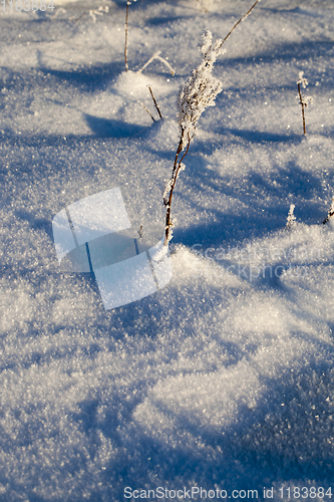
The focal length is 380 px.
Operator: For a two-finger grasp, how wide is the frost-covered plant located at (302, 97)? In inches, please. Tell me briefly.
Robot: Something like 0.7 in.
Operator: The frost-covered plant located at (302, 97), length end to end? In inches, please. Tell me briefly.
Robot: My estimate is 3.2 in.
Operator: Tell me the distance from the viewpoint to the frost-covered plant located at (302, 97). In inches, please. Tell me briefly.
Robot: It's about 21.1 in away.
